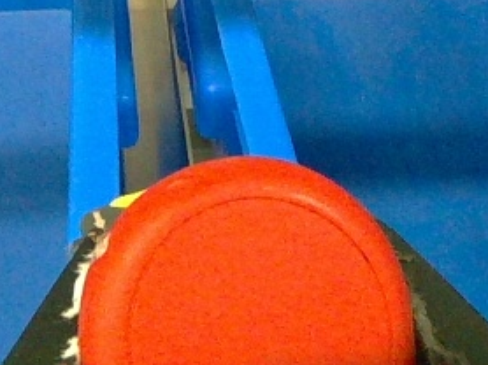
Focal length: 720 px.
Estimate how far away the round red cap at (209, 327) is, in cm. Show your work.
Physical size ~ 3.4 cm
Endpoints: (79, 327), (411, 327)
Apparent size = 411 - 79 = 332 px
Distance from the camera = focal length * physical size / apparent size = 720 * 3.4 / 332 = 7.4 cm
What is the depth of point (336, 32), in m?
0.478
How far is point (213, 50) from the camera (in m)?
0.263
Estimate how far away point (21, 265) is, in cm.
36.7
